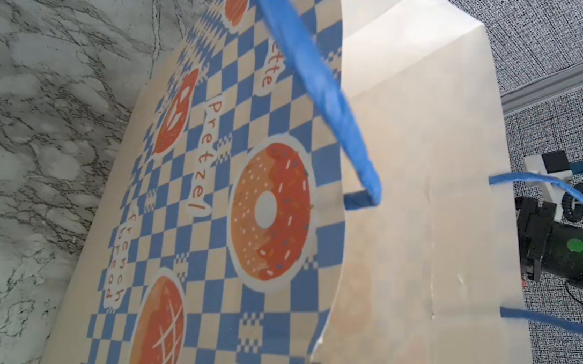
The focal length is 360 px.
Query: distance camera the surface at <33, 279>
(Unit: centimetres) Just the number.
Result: 27.1
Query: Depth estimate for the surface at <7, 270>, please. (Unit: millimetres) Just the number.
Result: 262
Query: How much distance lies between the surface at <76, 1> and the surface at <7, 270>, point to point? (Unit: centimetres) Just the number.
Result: 22.5
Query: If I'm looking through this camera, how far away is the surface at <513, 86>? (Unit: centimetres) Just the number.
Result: 86.1
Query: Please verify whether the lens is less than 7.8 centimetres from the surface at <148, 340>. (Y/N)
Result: N
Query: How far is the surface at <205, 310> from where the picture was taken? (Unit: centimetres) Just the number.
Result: 12.9
